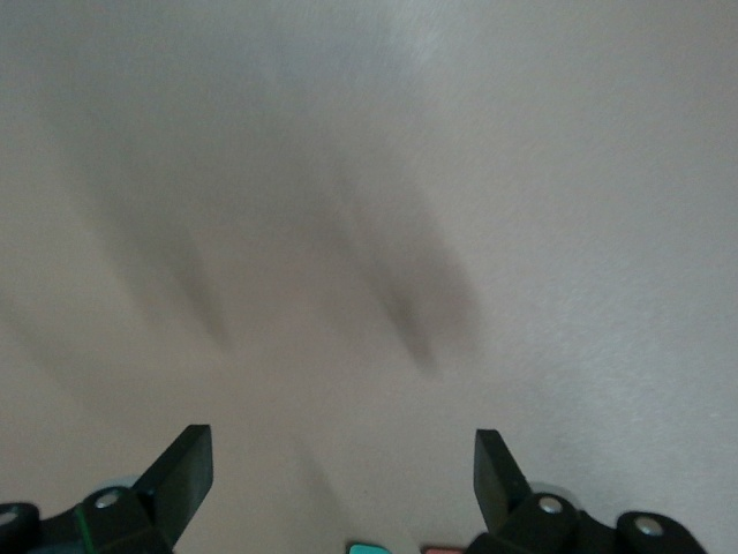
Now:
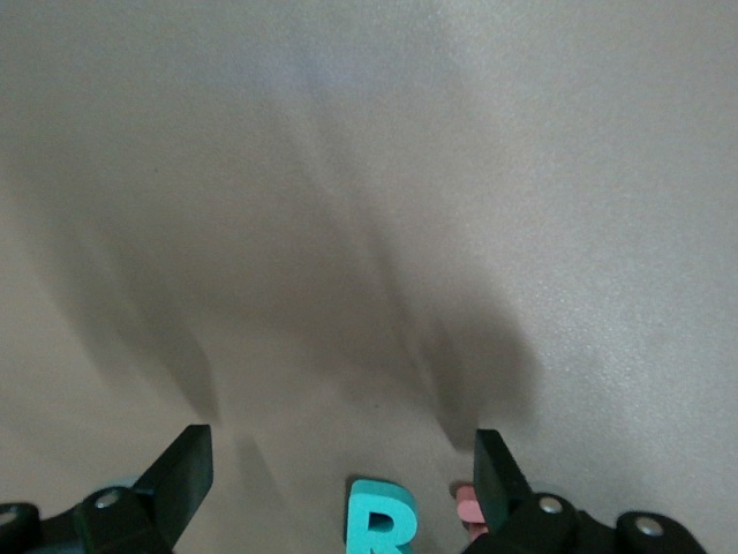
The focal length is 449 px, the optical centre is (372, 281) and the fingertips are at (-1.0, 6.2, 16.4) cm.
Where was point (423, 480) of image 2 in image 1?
[400, 546]
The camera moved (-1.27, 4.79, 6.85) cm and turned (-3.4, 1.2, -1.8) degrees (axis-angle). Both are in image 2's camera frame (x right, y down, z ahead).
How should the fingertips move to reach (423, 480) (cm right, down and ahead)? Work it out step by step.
Same point in image 1: (400, 546)
Lens distortion: small
Without the rotation = (400, 546) rotated by (3.4, -1.2, 1.8) degrees = (382, 512)
Parallax in x = 382 - 423 = -41 px
Pixels from centre = 382 - 372 = 10 px
Depth = (focal length * move right - pixels from centre * move ahead) / parallax = (449 * (-1.27) - 10 * 6.85) / (-41) = (-570.23 - 68.5) / (-41) = -638.73 / (-41) = 15.6 cm
Right of the camera = (x - centre x) * depth / focal length = (423 - 372) * 15.6 / 449 = 1.8 cm
Down from the camera = (y - centre y) * depth / focal length = (480 - 281) * 15.6 / 449 = 6.9 cm
From the fingertips = (right, down, depth) - fingertips = (1.8, 6.9, 15.6) - (-1.0, 6.2, 16.4) = (2.8, 0.7, -0.8) cm
Between the fingers? maybe
